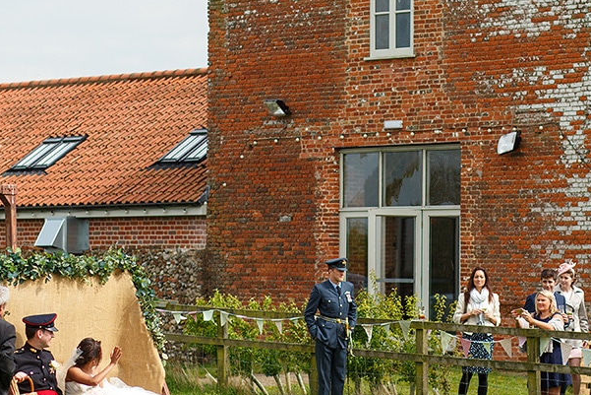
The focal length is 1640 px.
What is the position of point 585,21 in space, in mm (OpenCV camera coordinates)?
(3954, -2401, 22200)

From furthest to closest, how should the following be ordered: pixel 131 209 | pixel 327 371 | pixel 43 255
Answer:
pixel 131 209, pixel 327 371, pixel 43 255

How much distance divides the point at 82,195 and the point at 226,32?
4.56 metres

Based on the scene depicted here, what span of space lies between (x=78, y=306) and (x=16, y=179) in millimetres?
17014

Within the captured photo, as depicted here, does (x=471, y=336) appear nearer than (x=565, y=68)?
Yes

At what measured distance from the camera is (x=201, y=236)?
26873mm

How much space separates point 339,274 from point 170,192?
9207 millimetres

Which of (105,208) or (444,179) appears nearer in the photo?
(444,179)

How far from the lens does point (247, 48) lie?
26.1m

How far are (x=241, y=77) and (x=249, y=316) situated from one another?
21.8ft

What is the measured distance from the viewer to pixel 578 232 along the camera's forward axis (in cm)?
2223

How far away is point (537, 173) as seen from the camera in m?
22.7

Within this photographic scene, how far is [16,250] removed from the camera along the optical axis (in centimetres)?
1396

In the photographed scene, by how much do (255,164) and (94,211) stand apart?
3.85 metres

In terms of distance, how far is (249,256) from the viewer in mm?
26049

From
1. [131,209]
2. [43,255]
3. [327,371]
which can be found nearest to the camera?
[43,255]

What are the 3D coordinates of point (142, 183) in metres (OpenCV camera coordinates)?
(-2.63, -0.24, 28.45)

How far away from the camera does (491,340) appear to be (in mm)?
18284

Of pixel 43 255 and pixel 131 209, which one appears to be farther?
pixel 131 209

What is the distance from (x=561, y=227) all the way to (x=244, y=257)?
5.81 metres

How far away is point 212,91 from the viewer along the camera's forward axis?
2656 centimetres

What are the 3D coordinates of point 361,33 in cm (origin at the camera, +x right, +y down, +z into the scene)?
(99, -246, 2469)

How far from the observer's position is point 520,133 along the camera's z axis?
2289cm
